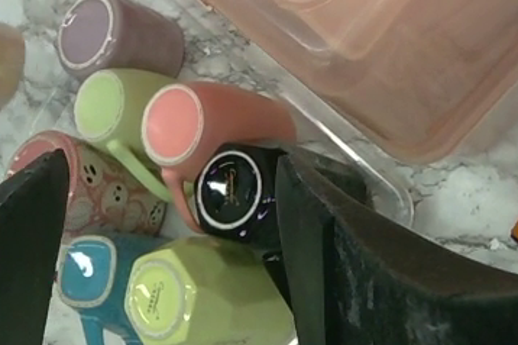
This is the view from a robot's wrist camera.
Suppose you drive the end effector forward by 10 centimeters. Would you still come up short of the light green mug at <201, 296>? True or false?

false

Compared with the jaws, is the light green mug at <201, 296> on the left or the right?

right

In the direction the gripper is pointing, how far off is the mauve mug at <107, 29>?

27.1 centimeters

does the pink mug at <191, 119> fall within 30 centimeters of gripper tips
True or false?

true

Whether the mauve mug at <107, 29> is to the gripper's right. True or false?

false

